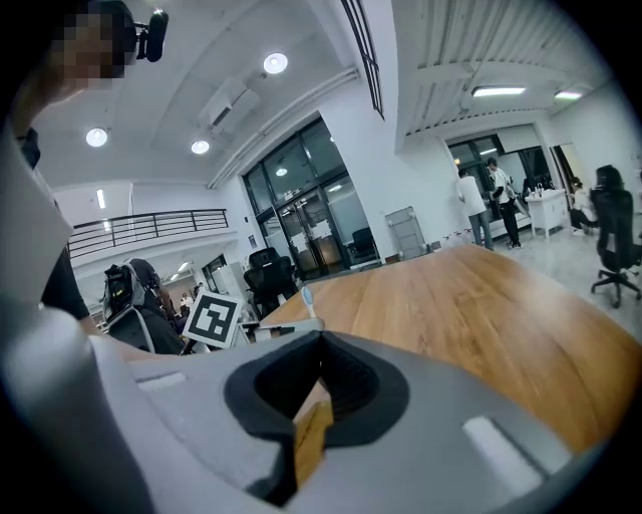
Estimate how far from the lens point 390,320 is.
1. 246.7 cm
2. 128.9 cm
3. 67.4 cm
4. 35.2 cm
4
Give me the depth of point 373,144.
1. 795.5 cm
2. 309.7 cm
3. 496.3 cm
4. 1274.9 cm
2
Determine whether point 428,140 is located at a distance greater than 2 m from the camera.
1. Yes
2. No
1
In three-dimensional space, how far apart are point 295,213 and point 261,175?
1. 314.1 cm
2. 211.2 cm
2
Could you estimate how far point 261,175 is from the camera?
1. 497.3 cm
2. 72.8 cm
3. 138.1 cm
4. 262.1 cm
1
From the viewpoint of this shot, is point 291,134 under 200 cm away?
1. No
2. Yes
1
